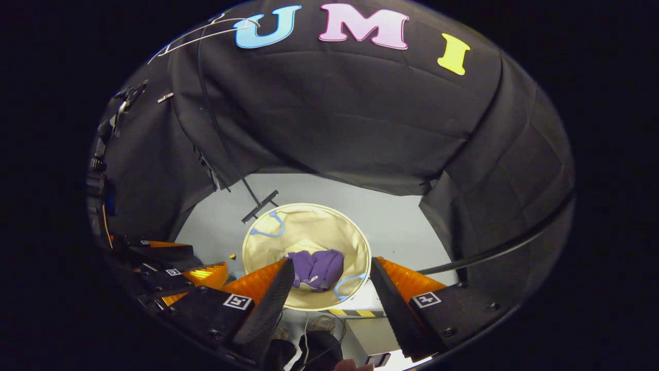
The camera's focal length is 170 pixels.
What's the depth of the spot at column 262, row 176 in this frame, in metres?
About 1.080 metres from the camera.

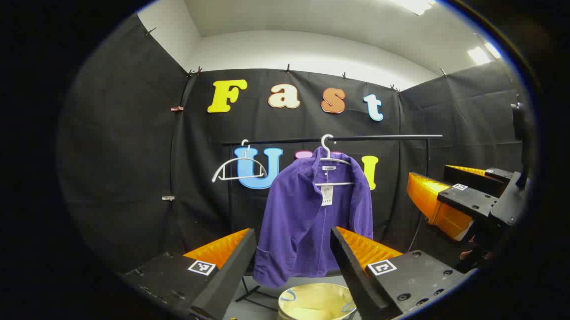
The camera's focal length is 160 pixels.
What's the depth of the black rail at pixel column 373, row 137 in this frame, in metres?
About 0.475 metres from the camera.

